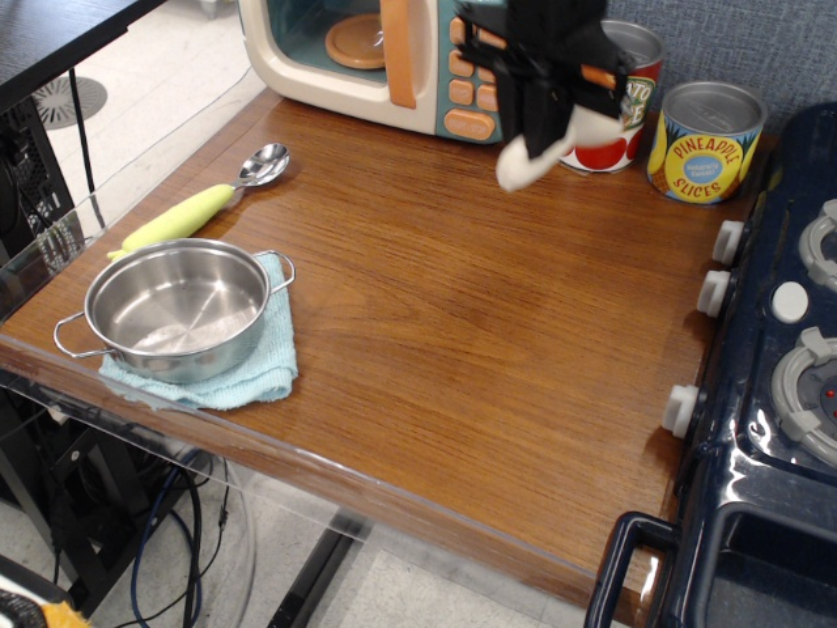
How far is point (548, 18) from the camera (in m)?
0.360
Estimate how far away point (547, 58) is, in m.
0.375
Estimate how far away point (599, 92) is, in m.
0.378
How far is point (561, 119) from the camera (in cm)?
39.0
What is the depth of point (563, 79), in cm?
38.2
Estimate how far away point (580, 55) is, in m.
0.369
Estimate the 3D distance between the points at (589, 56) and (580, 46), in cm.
1.0
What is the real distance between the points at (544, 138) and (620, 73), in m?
0.058
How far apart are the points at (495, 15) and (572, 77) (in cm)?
5.6
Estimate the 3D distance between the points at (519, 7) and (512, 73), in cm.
3.6
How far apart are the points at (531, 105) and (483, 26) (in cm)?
4.9
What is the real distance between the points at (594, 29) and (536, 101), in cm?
5.2
